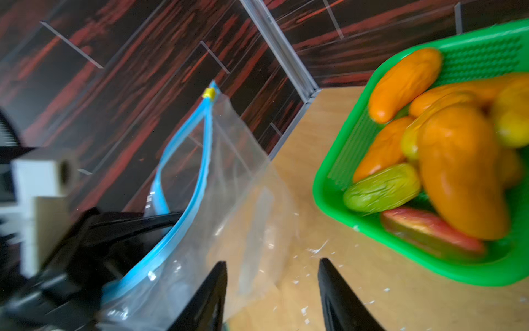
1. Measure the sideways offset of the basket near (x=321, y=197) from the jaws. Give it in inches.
Right by 4 inches
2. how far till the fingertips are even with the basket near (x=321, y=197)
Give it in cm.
22 centimeters
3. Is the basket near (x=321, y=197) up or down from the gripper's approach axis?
Down
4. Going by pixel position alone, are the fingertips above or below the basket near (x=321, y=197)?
Below
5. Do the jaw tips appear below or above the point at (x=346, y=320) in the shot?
Above
